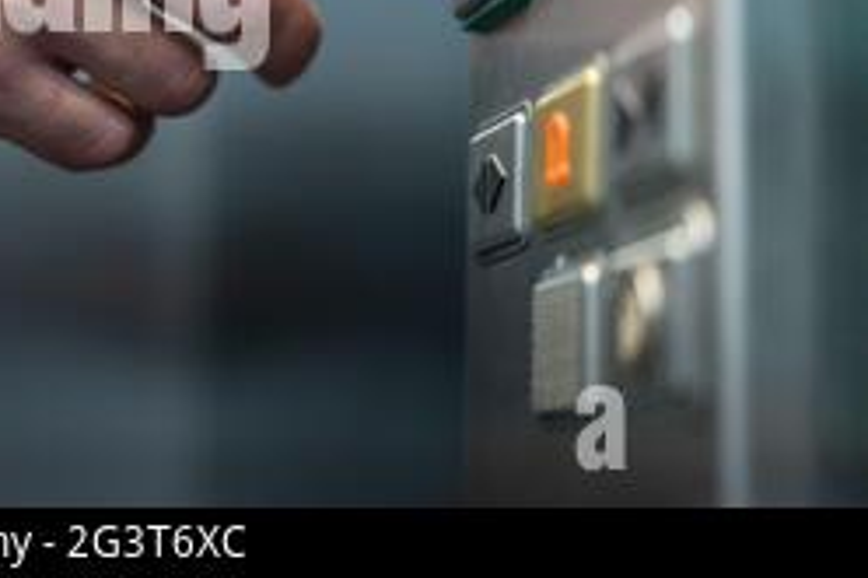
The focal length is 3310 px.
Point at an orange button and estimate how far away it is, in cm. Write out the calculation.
Location: (572, 148)
Endpoints: (558, 225), (586, 68)
Size in pixels = √((586 - 558)² + (225 - 68)²) = 159 px
Real size ≈ 3.7 cm
Depth = focal length · real size / size in pixels = 3310 · 3.7 / 159 = 77.0 cm
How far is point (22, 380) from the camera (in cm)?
116.6
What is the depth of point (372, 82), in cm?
116.4
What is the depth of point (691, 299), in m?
0.69
